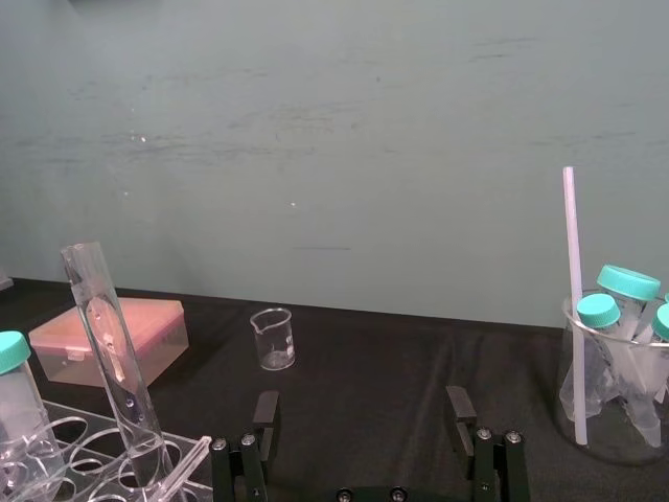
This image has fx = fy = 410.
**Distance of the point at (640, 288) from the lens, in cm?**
26.3

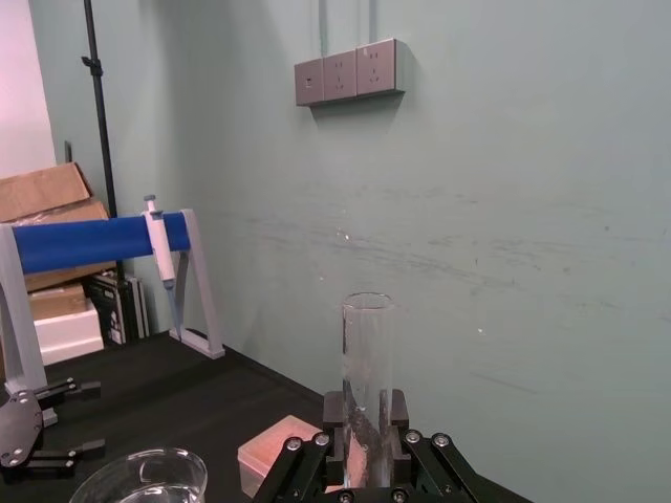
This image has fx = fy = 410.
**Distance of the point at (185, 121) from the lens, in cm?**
131.1

